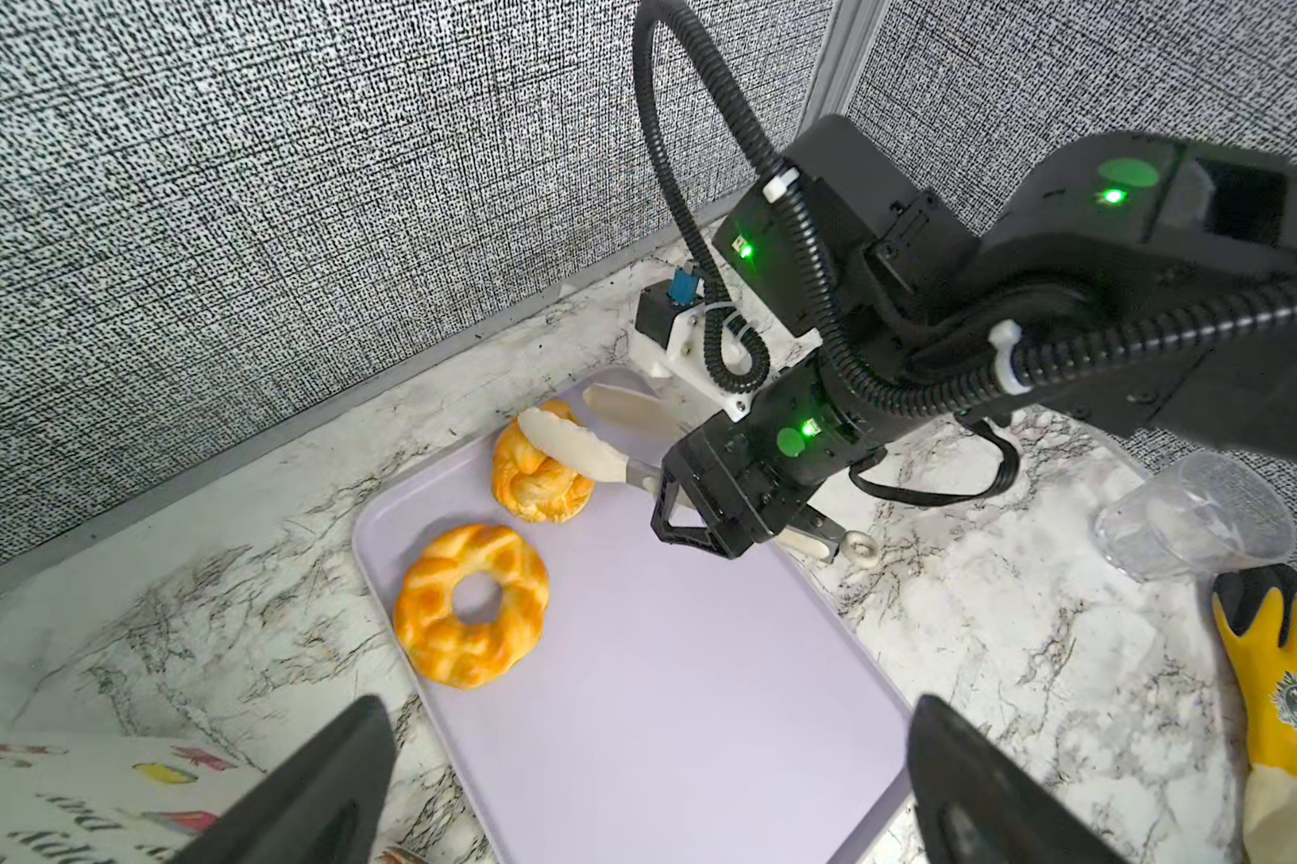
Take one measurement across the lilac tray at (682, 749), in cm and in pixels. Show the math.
Real size ≈ 27.8 cm
Edge pixels: (451, 759), (810, 587)
Size in pixels = sqrt((810 - 451)^2 + (759 - 587)^2) = 398 px
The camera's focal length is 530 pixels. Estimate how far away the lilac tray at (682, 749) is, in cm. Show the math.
Depth = focal length * real size / size in pixels = 530 * 27.8 / 398 = 37.0 cm
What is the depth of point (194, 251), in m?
0.344
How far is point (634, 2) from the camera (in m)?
0.422
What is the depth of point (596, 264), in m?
0.571
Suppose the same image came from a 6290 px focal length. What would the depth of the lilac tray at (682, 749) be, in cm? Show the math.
Depth = focal length * real size / size in pixels = 6290 * 27.8 / 398 = 439.4 cm
